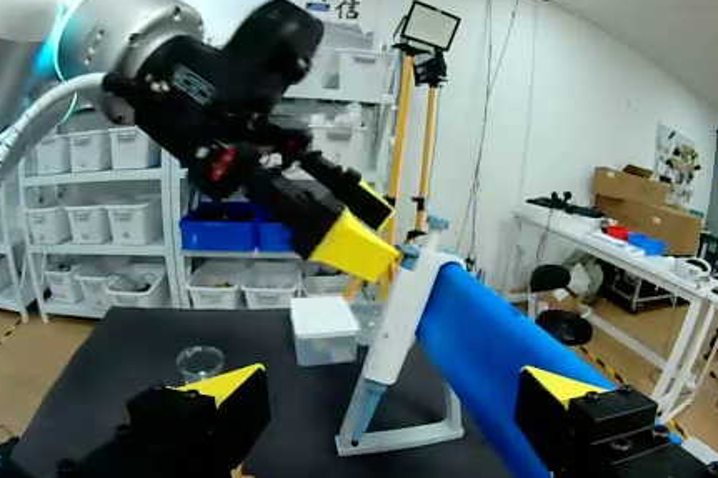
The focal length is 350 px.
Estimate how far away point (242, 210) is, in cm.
203.6
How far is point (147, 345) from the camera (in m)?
0.506
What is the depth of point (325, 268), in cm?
228.7
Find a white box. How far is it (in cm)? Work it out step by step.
Position in the image: (324, 320)
Edges: (293, 333), (358, 329)
Size in pixels = sqrt((358 - 293)^2 + (333 - 329)^2) = 65 px
Actual size ≈ 10.4 cm
Distance from the camera = focal length * actual size / size in pixels = 350 * 10.4 / 65 = 56.0 cm
